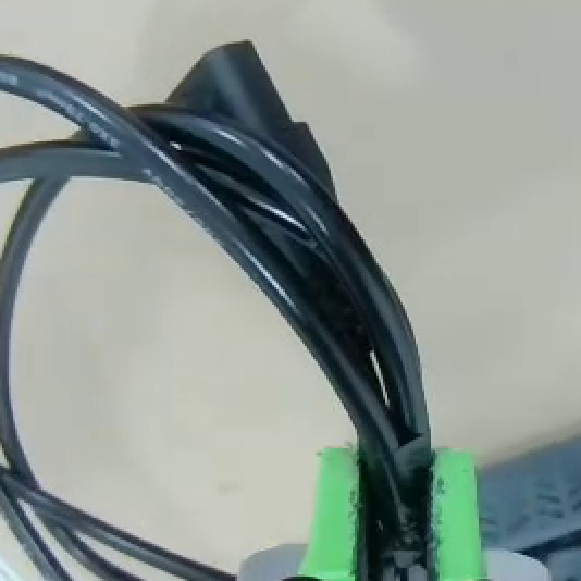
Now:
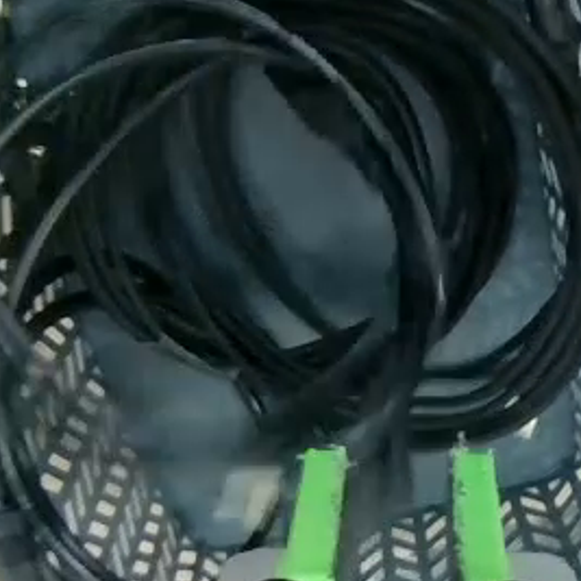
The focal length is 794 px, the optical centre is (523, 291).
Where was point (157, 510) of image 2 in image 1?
out of view
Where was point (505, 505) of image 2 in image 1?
out of view
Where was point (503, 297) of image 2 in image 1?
out of view
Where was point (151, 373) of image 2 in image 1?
out of view
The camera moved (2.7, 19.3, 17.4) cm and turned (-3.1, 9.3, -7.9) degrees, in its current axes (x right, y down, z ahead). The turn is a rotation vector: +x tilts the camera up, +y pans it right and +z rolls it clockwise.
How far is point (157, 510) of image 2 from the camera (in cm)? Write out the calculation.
Same point in image 1: out of view, so can't triangulate
Depth ≈ 33.6 cm
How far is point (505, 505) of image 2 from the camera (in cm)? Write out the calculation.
Same point in image 1: out of view, so can't triangulate
Depth ≈ 37.4 cm
